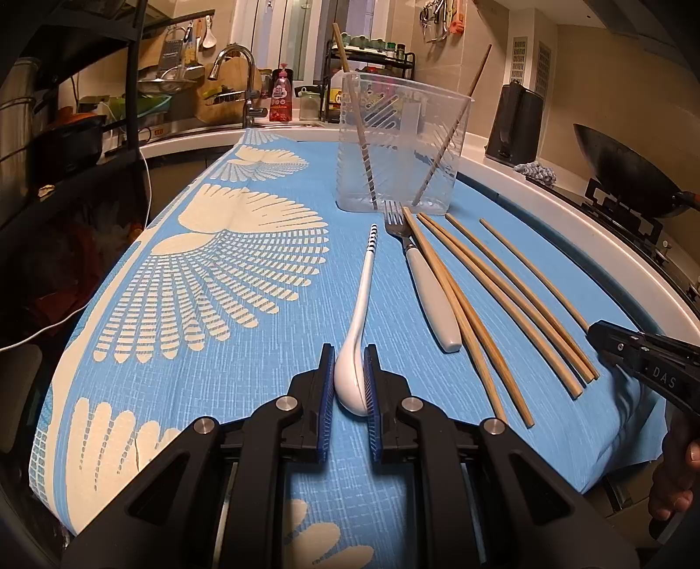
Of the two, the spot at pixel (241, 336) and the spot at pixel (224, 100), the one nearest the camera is the spot at pixel (241, 336).
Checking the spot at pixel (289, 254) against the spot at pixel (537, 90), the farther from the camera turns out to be the spot at pixel (537, 90).
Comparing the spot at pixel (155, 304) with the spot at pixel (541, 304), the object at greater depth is the spot at pixel (541, 304).
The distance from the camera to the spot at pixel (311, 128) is 66.1 cm.
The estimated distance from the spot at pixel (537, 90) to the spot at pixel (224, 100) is 121.0 cm.
